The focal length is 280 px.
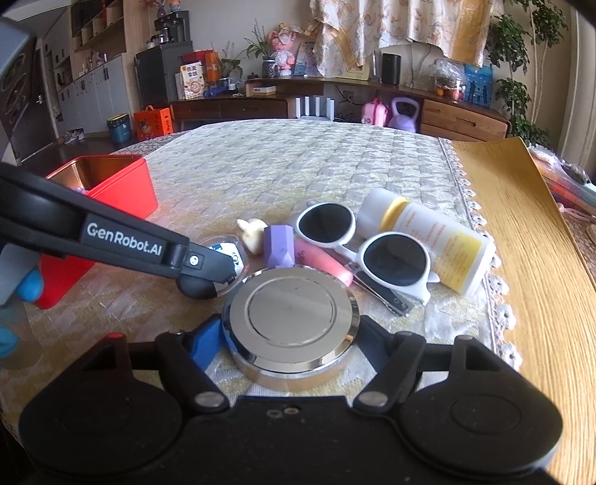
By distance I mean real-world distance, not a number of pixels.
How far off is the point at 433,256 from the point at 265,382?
0.432 ft

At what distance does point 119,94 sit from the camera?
221.0cm

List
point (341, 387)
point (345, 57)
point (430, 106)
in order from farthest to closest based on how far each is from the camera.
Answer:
point (345, 57) → point (430, 106) → point (341, 387)

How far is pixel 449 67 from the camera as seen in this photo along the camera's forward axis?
109.4cm

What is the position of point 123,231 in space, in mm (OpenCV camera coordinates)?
(-55, -8, 79)

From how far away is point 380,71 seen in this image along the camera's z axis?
1425 mm

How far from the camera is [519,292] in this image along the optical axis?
17.5 cm

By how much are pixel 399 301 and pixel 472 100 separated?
178.9 centimetres

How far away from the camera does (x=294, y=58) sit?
5.372 feet

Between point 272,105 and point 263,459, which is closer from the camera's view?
point 263,459

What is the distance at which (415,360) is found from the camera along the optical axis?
75 millimetres

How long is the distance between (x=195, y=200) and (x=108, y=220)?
9.10 inches

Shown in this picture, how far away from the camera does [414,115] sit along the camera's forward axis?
1.309 m

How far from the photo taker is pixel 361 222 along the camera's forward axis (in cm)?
20.2

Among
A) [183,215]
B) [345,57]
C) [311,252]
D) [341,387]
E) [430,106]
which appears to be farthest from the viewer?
[345,57]

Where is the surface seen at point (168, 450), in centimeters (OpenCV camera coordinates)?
(-2.3, 3.6, 3.8)

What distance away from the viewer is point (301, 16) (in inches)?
55.18

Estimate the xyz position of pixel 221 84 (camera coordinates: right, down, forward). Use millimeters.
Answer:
(-581, -1409, 1931)

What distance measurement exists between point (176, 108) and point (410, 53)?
1874 millimetres

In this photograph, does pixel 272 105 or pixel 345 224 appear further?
pixel 272 105

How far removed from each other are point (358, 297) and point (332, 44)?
6.032ft

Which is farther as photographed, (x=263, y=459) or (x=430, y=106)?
(x=430, y=106)

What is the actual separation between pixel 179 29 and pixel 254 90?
120.2 cm
